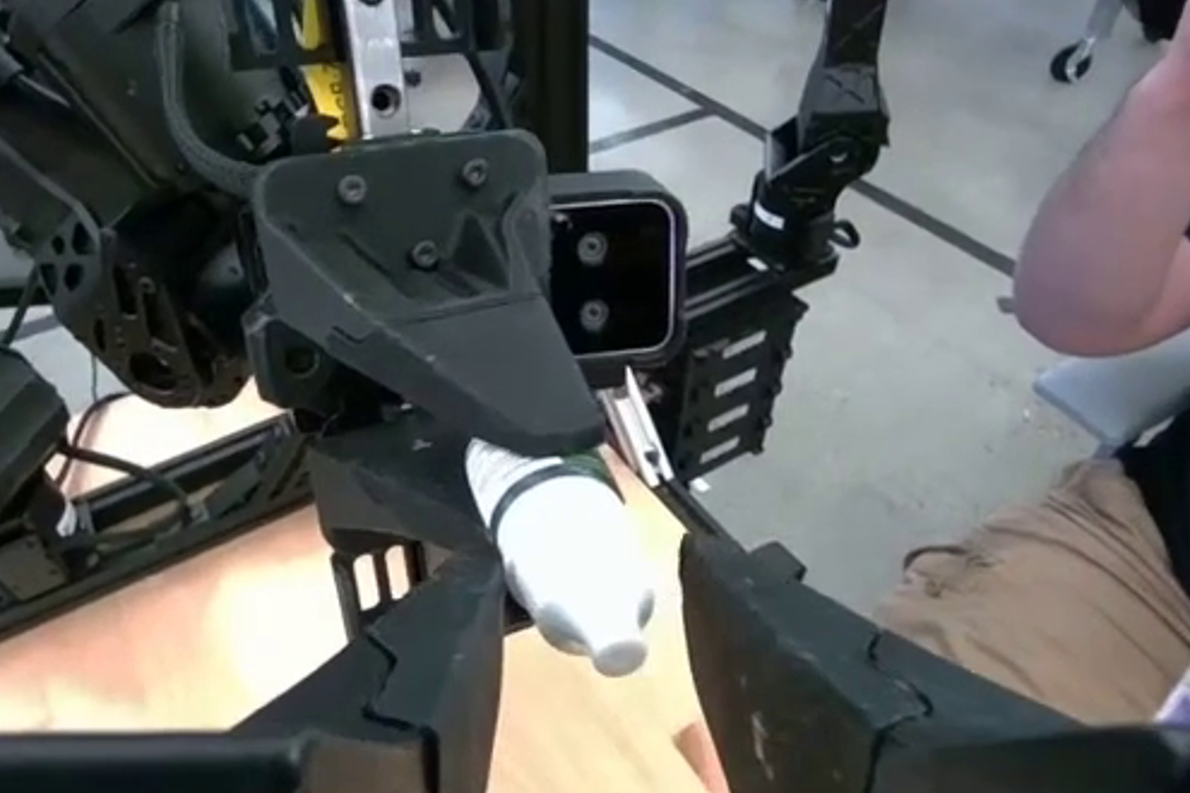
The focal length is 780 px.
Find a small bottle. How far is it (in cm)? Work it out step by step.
Position in the image: (558, 539)
Edges: (506, 575), (630, 524)
Span in the image = √((630 − 506)² + (575 − 524)²) = 134 px
Actual span ≈ 1.6 cm
Distance from the camera = focal length × actual span / span in the image = 780 × 1.6 / 134 = 9.3 cm
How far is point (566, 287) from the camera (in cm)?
19.7
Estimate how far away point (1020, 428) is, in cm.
147.3
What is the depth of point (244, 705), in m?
0.414
